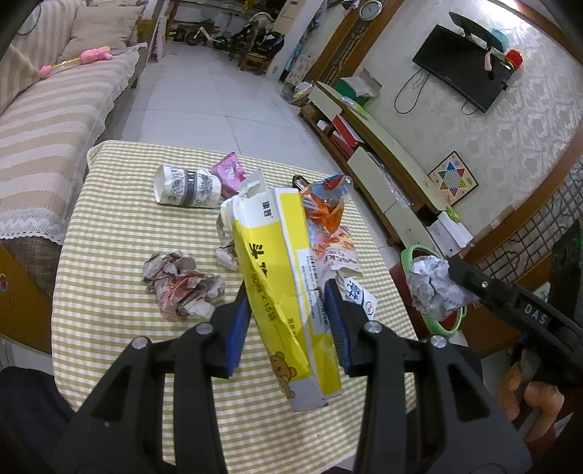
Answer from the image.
Is the low TV cabinet @ (383, 160) set back farther from the camera than the orange snack bag @ (324, 204)? Yes or no? Yes.
Determine whether the pink wrapper @ (230, 171) is located at a distance greater than 19 inches from the camera. Yes or no? No.
In terms of distance to the camera, which is greater: the checked table @ (109, 226) or the crumpled reddish wrapper @ (182, 284)? checked table
Tell me the distance between the paper cup @ (188, 187) and the checked table @ (109, 226). In inches, please. Leave out the unit. 5
Less than 2 inches between the lens and the point at (290, 364)? Yes or no? No.
Can you tell how far the paper cup @ (188, 187) is from the camera in inches? Leave out the unit. 10
